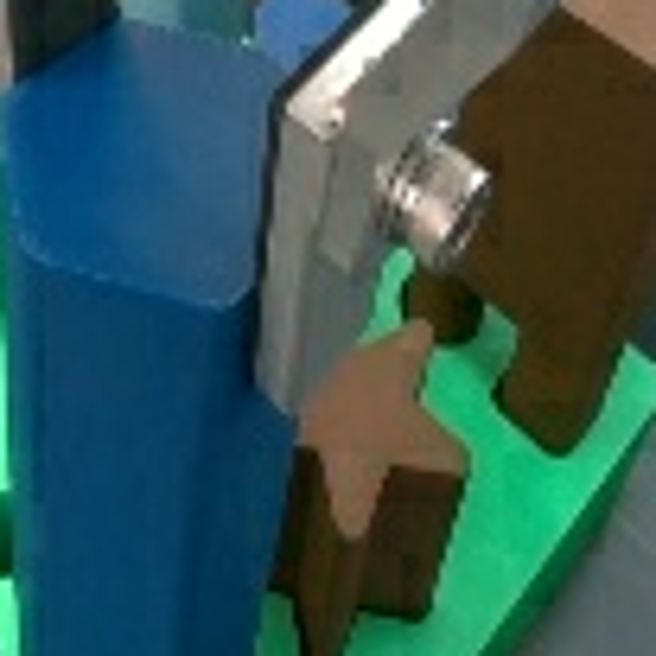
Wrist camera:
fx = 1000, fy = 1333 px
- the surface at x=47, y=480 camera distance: 15.8 cm
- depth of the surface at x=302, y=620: 25.9 cm
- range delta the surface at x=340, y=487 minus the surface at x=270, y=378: 9.1 cm
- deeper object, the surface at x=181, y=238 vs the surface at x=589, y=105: the surface at x=589, y=105
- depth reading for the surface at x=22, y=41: 14.8 cm
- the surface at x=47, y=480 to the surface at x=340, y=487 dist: 8.7 cm
